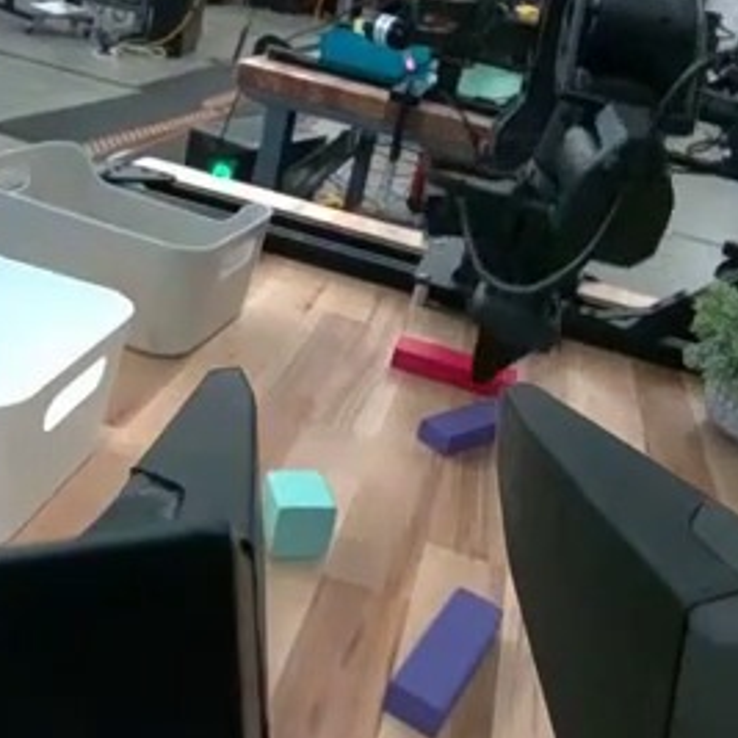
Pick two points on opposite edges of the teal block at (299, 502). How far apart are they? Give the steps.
Real span ~ 4.1 cm
Opposite edges: (299, 471), (299, 556)
Span in pixels = 556 - 471 = 85 px
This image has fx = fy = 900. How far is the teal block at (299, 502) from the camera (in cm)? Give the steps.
Distance from the camera = focal length * real span / span in pixels = 900 * 4.1 / 85 = 43.4 cm
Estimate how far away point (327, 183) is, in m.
2.562
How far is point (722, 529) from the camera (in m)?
0.070
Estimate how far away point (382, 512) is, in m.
0.486
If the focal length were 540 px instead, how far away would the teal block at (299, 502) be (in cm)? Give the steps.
Distance from the camera = focal length * real span / span in pixels = 540 * 4.1 / 85 = 26.0 cm
